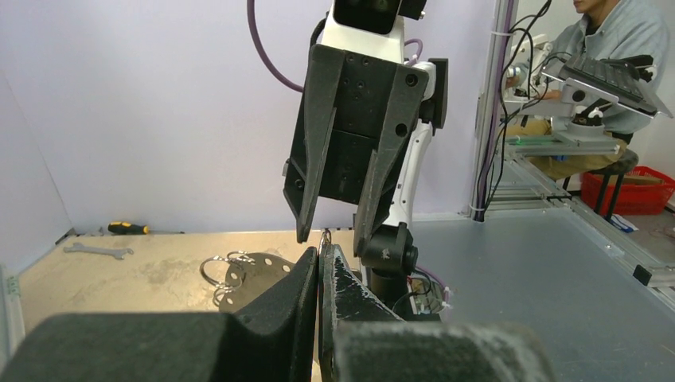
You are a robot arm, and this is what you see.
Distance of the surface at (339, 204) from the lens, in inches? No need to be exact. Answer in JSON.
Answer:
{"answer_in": 33}
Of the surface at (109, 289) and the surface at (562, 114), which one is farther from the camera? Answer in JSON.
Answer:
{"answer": "surface at (562, 114)"}
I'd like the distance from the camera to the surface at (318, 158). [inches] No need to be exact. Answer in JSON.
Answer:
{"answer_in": 8}
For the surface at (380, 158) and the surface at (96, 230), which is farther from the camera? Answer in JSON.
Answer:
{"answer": "surface at (96, 230)"}
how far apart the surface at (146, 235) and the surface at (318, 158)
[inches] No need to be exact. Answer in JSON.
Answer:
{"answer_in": 31}
